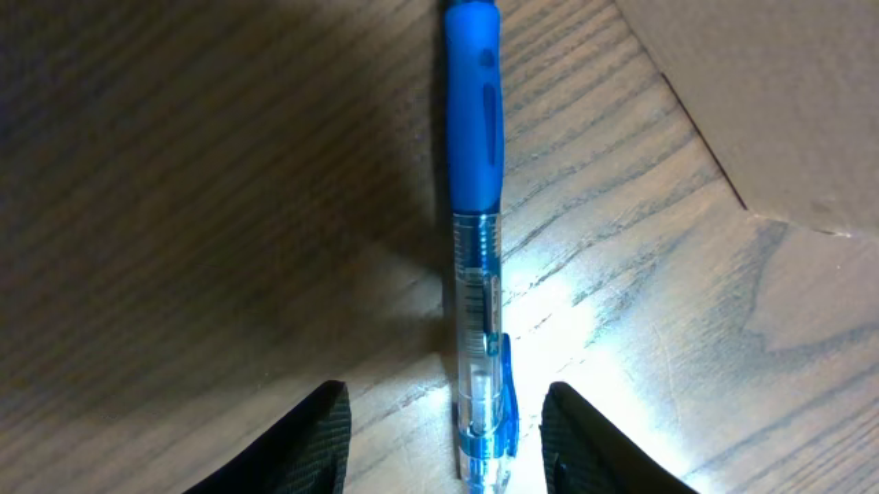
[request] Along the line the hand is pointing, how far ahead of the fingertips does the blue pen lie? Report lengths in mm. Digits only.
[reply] 8
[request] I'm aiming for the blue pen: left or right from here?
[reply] right
